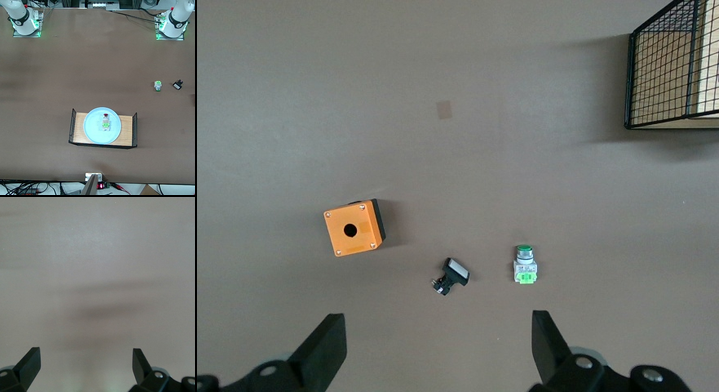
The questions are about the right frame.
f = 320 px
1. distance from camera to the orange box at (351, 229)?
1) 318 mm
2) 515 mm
2) 515 mm
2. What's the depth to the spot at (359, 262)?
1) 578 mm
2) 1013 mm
1) 578 mm
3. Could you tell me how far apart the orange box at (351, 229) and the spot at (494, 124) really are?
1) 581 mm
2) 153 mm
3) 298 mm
3) 298 mm
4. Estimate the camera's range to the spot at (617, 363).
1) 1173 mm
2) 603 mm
2) 603 mm
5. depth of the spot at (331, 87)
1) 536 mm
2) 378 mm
1) 536 mm
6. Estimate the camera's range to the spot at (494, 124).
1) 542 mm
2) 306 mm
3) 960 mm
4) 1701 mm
1) 542 mm
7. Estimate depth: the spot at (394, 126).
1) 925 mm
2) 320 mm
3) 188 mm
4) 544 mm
4) 544 mm
